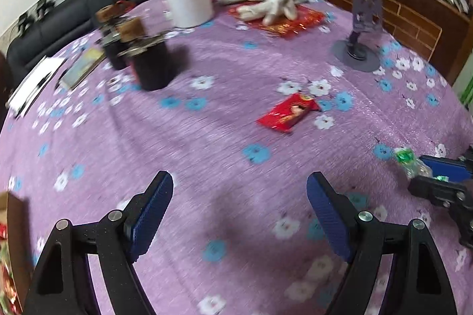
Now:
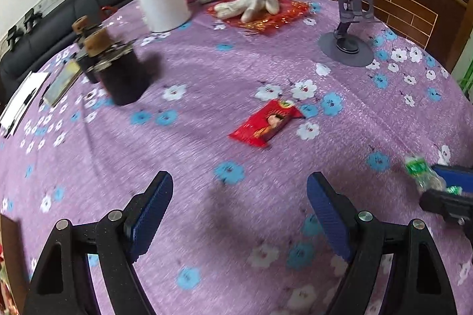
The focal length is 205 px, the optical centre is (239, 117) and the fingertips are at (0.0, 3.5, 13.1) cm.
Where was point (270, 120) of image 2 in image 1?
[293, 109]
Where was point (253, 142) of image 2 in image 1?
[278, 127]
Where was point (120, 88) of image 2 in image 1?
[148, 75]
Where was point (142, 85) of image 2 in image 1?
[169, 74]
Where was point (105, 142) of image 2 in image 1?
[132, 124]
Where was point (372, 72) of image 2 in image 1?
[378, 77]
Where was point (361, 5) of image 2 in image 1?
[372, 17]
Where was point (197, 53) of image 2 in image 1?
[224, 49]
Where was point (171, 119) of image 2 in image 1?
[200, 105]
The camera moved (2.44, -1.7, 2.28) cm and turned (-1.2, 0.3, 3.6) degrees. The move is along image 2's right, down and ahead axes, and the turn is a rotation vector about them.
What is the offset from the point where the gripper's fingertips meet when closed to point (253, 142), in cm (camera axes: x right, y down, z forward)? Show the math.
In image 1: (278, 127)
Lens distortion: small
Corrected for the turn = (278, 127) rotated by (1.2, -0.3, -3.6) degrees = (277, 120)
Parallax in x = 277 - 253 = 24 px
Pixels from centre = 277 - 239 = 38 px
Depth = (focal length · move right - pixels from centre · move ahead) / parallax = (205 · 2.44 - 38 · 2.28) / 24 = (500.2 - 86.64) / 24 = 413.56 / 24 = 17.2 cm
Right of the camera = (x - centre x) · depth / focal length = (253 - 239) · 17.2 / 205 = 1.2 cm
Down from the camera = (y - centre y) · depth / focal length = (142 - 117) · 17.2 / 205 = 2.1 cm
From the fingertips = (right, down, depth) - fingertips = (1.2, 2.1, 17.2) - (0.0, 3.5, 13.1) = (1.2, -1.4, 4.1) cm
Would closing now pinch that exact spot? no
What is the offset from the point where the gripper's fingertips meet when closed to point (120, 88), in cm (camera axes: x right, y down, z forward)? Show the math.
In image 1: (148, 75)
Lens distortion: too large to triangulate
Depth ≈ 20.6 cm
Right of the camera ≈ -13.7 cm
Down from the camera ≈ -3.4 cm
From the fingertips = (right, down, depth) - fingertips = (-13.7, -3.4, 20.6) - (0.0, 3.5, 13.1) = (-13.7, -6.9, 7.5) cm
Would closing now pinch that exact spot? no
